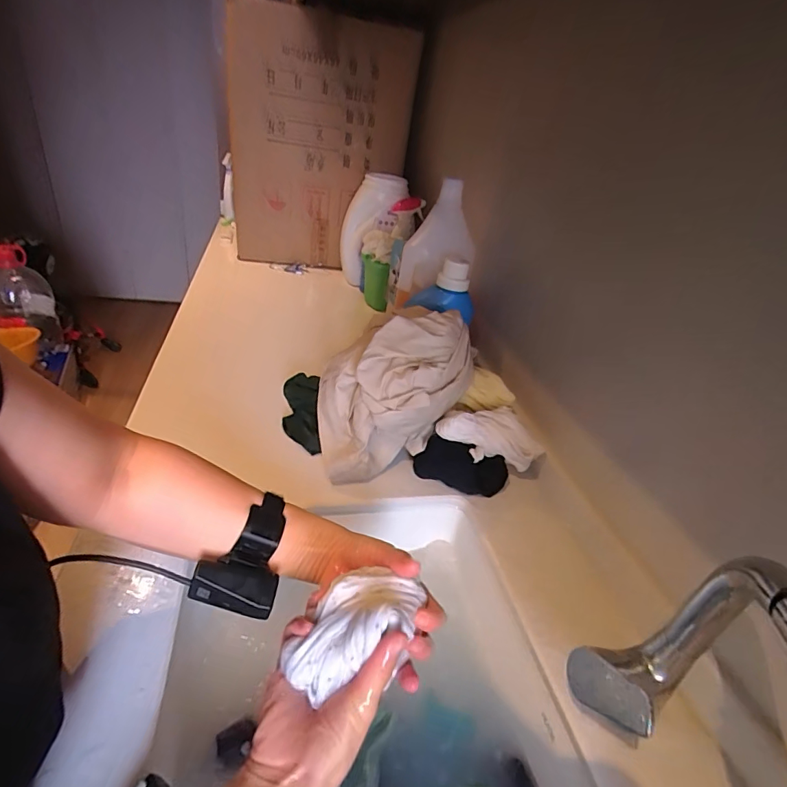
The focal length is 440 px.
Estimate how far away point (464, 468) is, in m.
0.589
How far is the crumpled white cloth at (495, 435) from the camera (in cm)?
60.6
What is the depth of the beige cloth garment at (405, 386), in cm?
60.3
